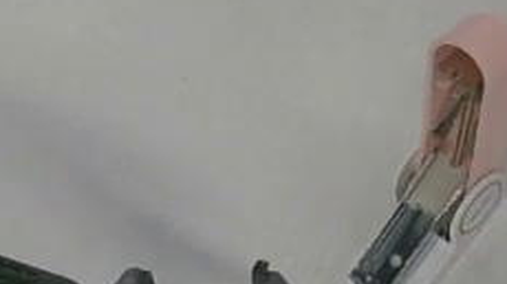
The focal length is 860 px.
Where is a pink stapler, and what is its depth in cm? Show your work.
Pixel: (452, 177)
Endpoints: (414, 154), (503, 185)
Size in pixels = √((503 − 414)² + (185 − 154)²) = 94 px
Physical size ≈ 3.0 cm
Depth = focal length × physical size ÷ size in pixels = 860 × 3.0 ÷ 94 = 27.4 cm
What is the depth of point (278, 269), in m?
0.324
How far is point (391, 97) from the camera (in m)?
0.317
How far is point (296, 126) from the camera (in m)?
0.334
